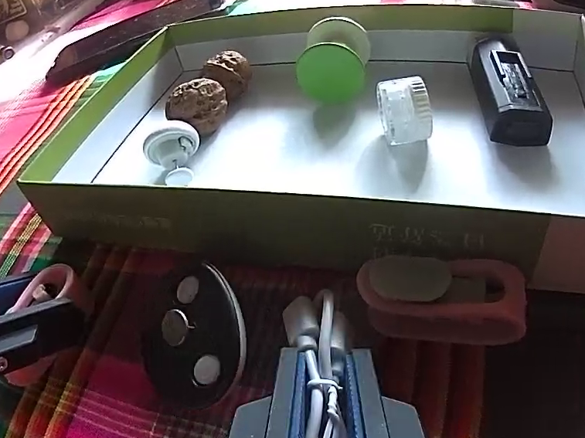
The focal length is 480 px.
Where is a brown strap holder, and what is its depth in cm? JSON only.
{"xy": [443, 302], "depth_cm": 12.6}
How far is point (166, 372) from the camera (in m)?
0.134
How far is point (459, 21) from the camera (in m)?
0.218
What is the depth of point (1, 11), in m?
0.484
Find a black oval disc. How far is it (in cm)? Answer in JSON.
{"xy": [195, 337], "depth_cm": 13.4}
